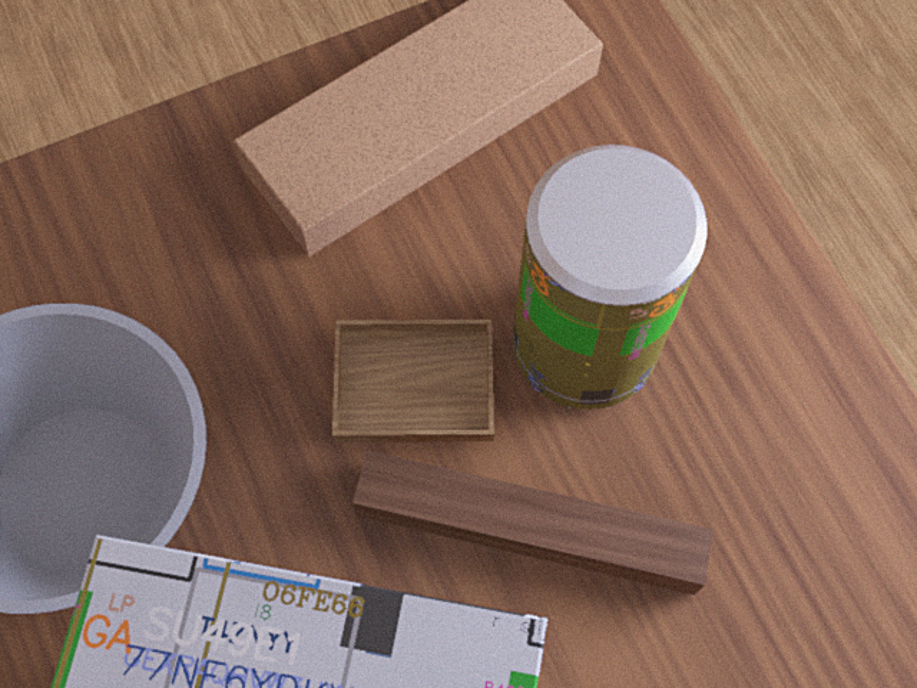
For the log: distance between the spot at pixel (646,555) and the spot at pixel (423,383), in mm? 125 millimetres
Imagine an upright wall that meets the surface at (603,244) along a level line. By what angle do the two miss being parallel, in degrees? 90 degrees
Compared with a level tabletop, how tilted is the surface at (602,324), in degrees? 90 degrees
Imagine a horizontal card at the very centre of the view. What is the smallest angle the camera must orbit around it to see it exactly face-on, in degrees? 22 degrees
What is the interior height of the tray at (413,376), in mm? 8 millimetres
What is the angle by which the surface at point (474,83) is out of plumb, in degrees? 90 degrees
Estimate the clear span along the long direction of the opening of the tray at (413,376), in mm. 66 millimetres
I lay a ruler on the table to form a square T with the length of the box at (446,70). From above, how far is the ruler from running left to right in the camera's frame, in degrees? 53 degrees
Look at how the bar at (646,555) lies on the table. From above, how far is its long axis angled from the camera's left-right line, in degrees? 13 degrees
